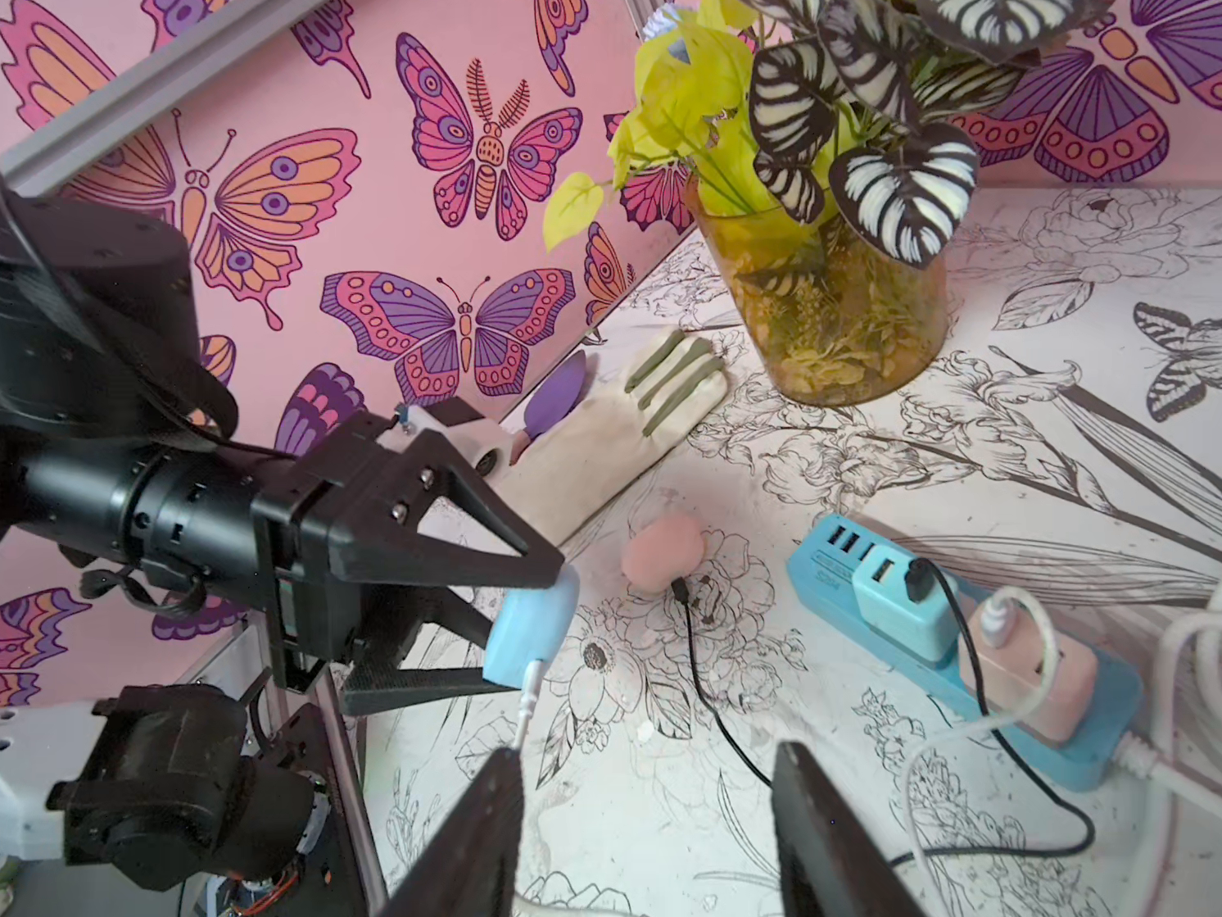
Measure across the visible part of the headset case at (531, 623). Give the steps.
Actual size ~ 2.8 cm
Endpoints: (499, 611), (564, 637)
Apparent size = sqrt((564 - 499)**2 + (637 - 611)**2) = 70 px
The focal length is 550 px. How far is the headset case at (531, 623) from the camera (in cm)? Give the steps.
Depth = focal length * actual size / apparent size = 550 * 2.8 / 70 = 22.0 cm
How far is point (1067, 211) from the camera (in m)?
0.44
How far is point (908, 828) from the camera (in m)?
0.25
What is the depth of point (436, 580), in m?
0.20
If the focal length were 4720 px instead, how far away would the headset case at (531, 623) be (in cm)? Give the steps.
Depth = focal length * actual size / apparent size = 4720 * 2.8 / 70 = 188.8 cm
